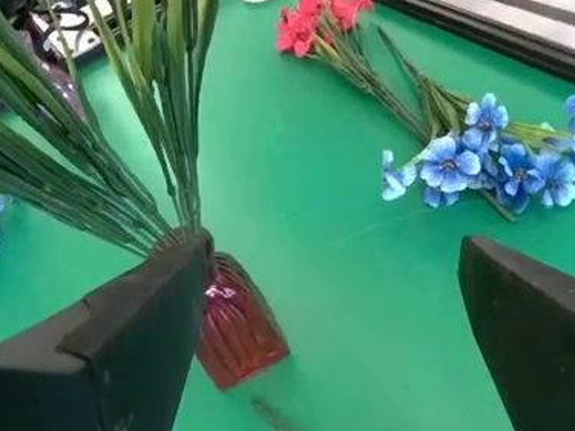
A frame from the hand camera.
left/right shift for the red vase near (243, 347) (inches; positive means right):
-1.5
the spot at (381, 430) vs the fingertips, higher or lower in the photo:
lower
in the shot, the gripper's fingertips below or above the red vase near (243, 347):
above
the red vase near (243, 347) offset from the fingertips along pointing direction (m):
0.146
